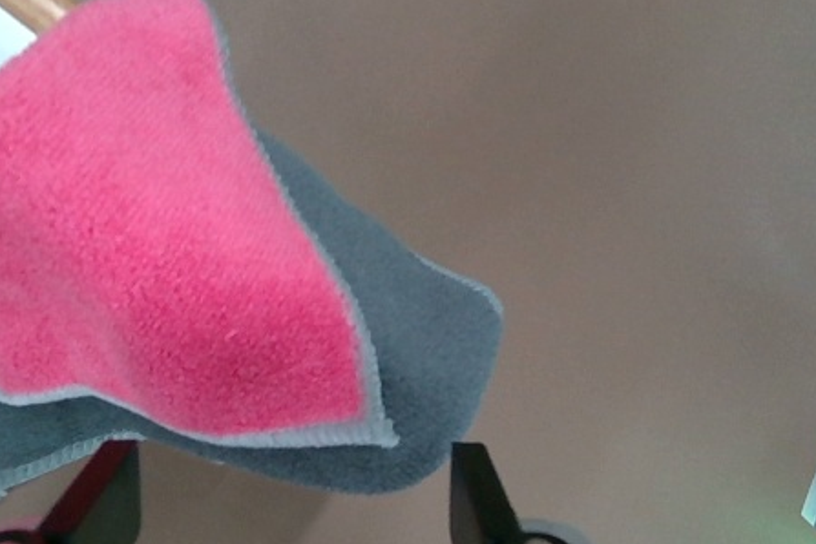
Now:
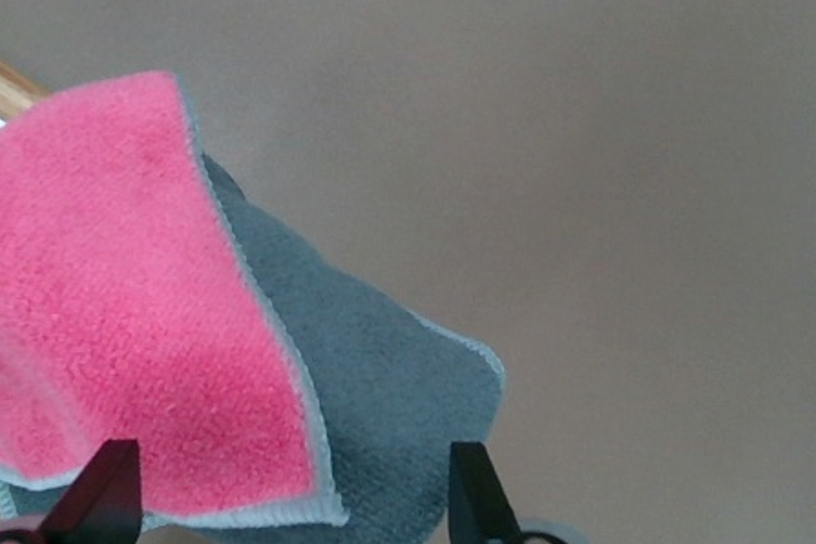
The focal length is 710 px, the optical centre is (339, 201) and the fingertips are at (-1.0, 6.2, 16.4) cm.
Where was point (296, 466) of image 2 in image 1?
[345, 393]
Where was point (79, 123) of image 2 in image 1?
[122, 35]
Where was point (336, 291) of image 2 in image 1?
[358, 227]
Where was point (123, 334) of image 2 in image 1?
[188, 260]
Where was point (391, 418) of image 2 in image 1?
[419, 351]
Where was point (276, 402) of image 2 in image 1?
[333, 333]
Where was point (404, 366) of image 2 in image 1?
[419, 302]
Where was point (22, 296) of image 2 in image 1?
[85, 215]
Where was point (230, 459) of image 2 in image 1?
[283, 384]
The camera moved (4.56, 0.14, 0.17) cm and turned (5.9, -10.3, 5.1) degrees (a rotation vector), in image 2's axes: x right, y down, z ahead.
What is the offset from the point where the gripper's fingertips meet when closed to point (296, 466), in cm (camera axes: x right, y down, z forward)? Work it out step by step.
In image 1: (345, 393)
Lens distortion: small
Without the rotation = (345, 393) rotated by (-5.9, 10.3, -5.1) degrees = (498, 472)
Disparity in x = 498 − 296 = 202 px
Pixels from centre = 498 − 339 = 159 px
Depth = (focal length × move right − pixels from centre × move ahead) ÷ disparity = (710 × 4.56 − 159 × 0.17) ÷ 202 = (3237.6 − 27.03) ÷ 202 = 3210.57 ÷ 202 = 15.9 cm
Right of the camera = (x − centre x) × depth ÷ focal length = (296 − 339) × 15.9 ÷ 710 = -1.0 cm
Down from the camera = (y − centre y) × depth ÷ focal length = (466 − 201) × 15.9 ÷ 710 = 5.9 cm
From the fingertips = (right, down, depth) − fingertips = (-1.0, 5.9, 15.9) − (-1.0, 6.2, 16.4) = (0.0, -0.3, -0.5) cm
Between the fingers? yes
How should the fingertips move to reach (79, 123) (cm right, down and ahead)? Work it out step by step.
In image 1: (122, 35)
Lens distortion: small
Without the rotation = (122, 35) rotated by (-5.9, 10.3, -5.1) degrees = (248, 129)
Disparity in x = 248 − 79 = 169 px
Pixels from centre = 248 − 339 = -91 px
Depth = (focal length × move right − pixels from centre × move ahead) ÷ disparity = (710 × 4.56 − (-91) × 0.17) ÷ 169 = (3237.6 − (-15.47)) ÷ 169 = 3253.07 ÷ 169 = 19.2 cm
Right of the camera = (x − centre x) × depth ÷ focal length = (79 − 339) × 19.2 ÷ 710 = -7.0 cm
Down from the camera = (y − centre y) × depth ÷ focal length = (123 − 201) × 19.2 ÷ 710 = -2.1 cm
From the fingertips = (right, down, depth) − fingertips = (-7.0, -2.1, 19.2) − (-1.0, 6.2, 16.4) = (-6.0, -8.3, 2.8) cm
Between the fingers? no
